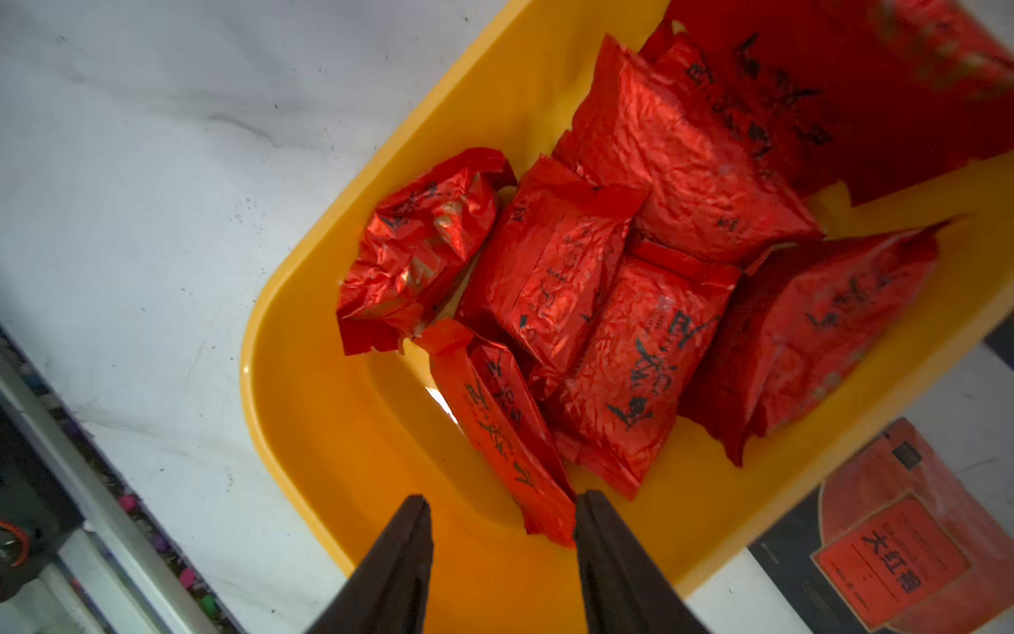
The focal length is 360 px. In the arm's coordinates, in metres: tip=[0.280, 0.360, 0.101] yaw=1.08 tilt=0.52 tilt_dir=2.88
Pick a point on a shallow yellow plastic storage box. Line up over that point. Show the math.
Shallow yellow plastic storage box: at (286, 330)
Spot straight below the gripper: (515, 458)
Error right in the image ≈ -0.086 m
Error up in the image ≈ 0.045 m
Image right, in the arm's axes = (cos(yaw), sin(yaw)) = (cos(1.08), sin(1.08)) = (0.471, 0.882)
Image up, in the arm's axes = (-sin(yaw), cos(yaw)) = (-0.882, 0.471)
Move = error right × image right + error up × image up = -0.086 × (0.471, 0.882) + 0.045 × (-0.882, 0.471) = (-0.080, -0.055) m
Target = tip + move = (0.280, 0.360) + (-0.080, -0.055) = (0.200, 0.305) m
Distance to move = √((-0.080)² + (-0.055)²) = 0.097 m
Already lined up (within 0.02 m)? 0.097 ≥ 0.02, so no
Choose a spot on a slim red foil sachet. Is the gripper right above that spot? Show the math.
Slim red foil sachet: at (506, 434)
Spot straight below the gripper: (515, 458)
Error right in the image ≈ -0.003 m
Error up in the image ≈ 0.008 m
Image right, in the arm's axes = (cos(yaw), sin(yaw)) = (cos(1.08), sin(1.08)) = (0.471, 0.882)
Image up, in the arm's axes = (-sin(yaw), cos(yaw)) = (-0.882, 0.471)
Move = error right × image right + error up × image up = -0.003 × (0.471, 0.882) + 0.008 × (-0.882, 0.471) = (-0.008, 0.001) m
Target = tip + move = (0.280, 0.360) + (-0.008, 0.001) = (0.272, 0.361) m
Distance to move = √((-0.008)² + 0.001²) = 0.008 m
Lined up (within 0.02 m)? 0.008 < 0.02, so yes
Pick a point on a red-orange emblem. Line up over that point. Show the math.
Red-orange emblem: at (899, 548)
Spot straight below the gripper: (515, 458)
Error right in the image ≈ 0.165 m
Error up in the image ≈ -0.041 m
Image right, in the arm's axes = (cos(yaw), sin(yaw)) = (cos(1.08), sin(1.08)) = (0.471, 0.882)
Image up, in the arm's axes = (-sin(yaw), cos(yaw)) = (-0.882, 0.471)
Move = error right × image right + error up × image up = 0.165 × (0.471, 0.882) + (-0.041) × (-0.882, 0.471) = (0.114, 0.126) m
Target = tip + move = (0.280, 0.360) + (0.114, 0.126) = (0.394, 0.486) m
Distance to move = √(0.114² + 0.126²) = 0.170 m
Already lined up (within 0.02 m)? 0.170 ≥ 0.02, so no
